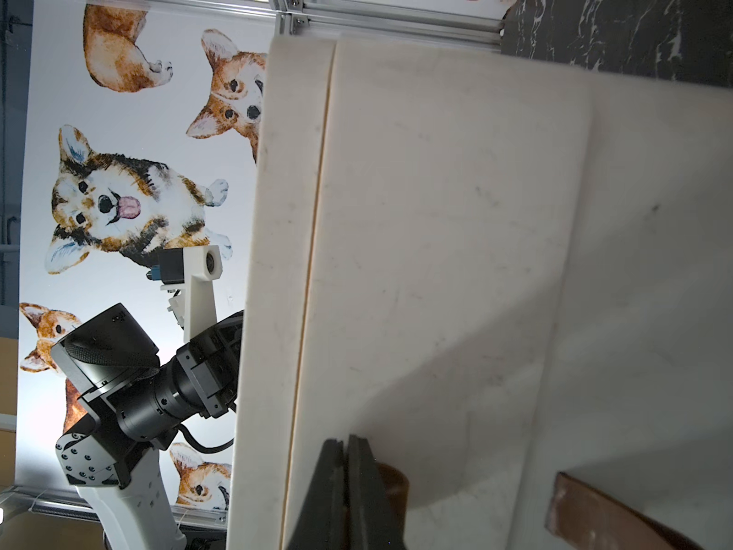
the spot at 65,148 range from camera (mm): 633
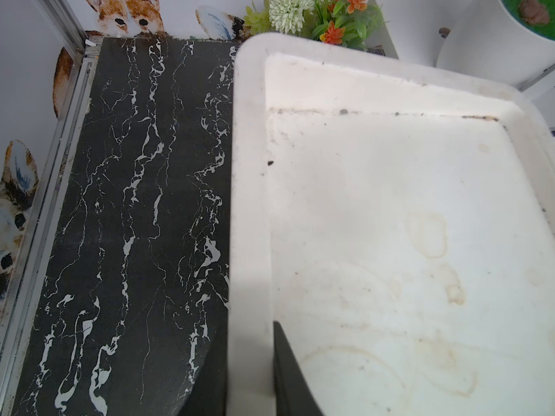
the spot at 15,262 range from camera (mm): 327
